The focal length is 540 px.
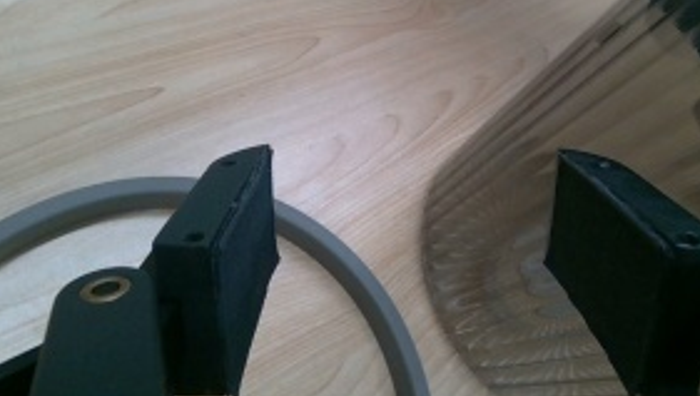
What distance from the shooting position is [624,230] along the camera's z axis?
7.8cm

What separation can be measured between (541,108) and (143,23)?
0.642ft

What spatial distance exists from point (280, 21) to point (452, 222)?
15.1cm

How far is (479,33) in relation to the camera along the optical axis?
377 millimetres

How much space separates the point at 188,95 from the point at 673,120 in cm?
20.7

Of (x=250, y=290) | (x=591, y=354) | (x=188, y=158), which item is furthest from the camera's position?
(x=188, y=158)

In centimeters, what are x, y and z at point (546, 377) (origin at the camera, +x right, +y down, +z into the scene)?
(8.4, 7.6, 23.4)

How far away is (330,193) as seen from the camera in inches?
10.87

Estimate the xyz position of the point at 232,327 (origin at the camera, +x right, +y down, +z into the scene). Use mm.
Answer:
(-17, 19, 80)

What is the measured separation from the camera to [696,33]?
0.145 meters

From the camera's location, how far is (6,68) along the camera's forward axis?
0.232 meters

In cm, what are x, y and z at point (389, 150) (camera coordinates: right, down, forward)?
(2.3, -2.7, 30.2)

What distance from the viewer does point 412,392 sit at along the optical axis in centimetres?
24.0

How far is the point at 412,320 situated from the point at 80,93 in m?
0.186

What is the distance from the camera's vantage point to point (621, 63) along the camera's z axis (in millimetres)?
174

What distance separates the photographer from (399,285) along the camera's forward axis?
27.2 centimetres

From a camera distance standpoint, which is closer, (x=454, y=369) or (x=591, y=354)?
(x=591, y=354)

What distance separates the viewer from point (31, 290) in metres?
0.206

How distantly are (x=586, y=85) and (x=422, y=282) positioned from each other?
0.131 metres

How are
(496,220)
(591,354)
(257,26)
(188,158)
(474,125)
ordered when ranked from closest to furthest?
1. (591,354)
2. (496,220)
3. (188,158)
4. (257,26)
5. (474,125)

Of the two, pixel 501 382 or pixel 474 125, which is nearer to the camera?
pixel 501 382

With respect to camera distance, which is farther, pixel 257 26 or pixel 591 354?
pixel 257 26
